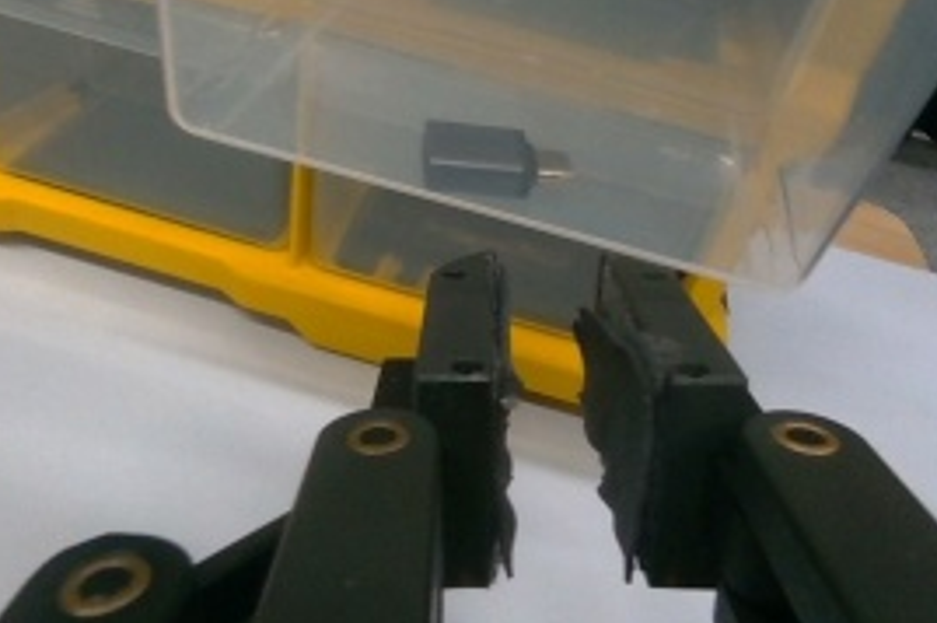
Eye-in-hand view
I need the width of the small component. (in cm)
From the image, the width of the small component is estimated at 1.2 cm.
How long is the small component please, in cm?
The length of the small component is about 2.5 cm.
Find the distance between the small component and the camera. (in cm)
Along the camera's viewing axis, the small component is 13.0 cm out.
